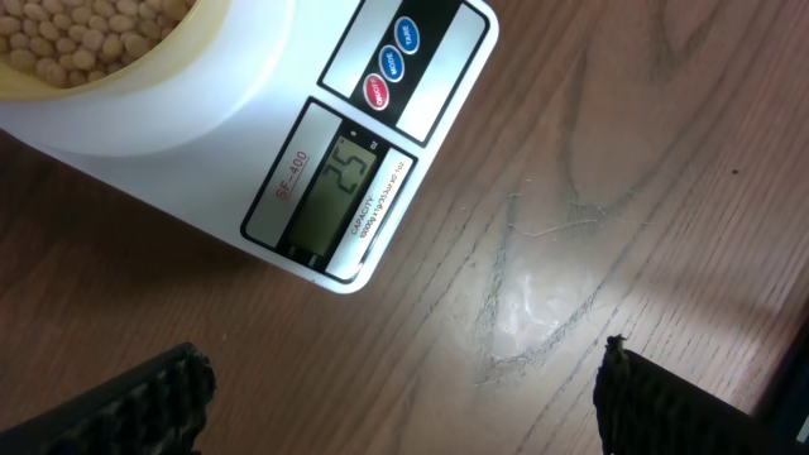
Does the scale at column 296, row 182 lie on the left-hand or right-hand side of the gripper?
Measured against the claw, the scale at column 296, row 182 lies left.
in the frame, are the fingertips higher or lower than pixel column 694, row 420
In the frame, the fingertips appear higher than pixel column 694, row 420.
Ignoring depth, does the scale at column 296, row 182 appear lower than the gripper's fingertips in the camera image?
No.
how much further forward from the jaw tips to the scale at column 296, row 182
Projected onto the approach axis, the distance from the fingertips to the scale at column 296, row 182 comes to 10.0cm.
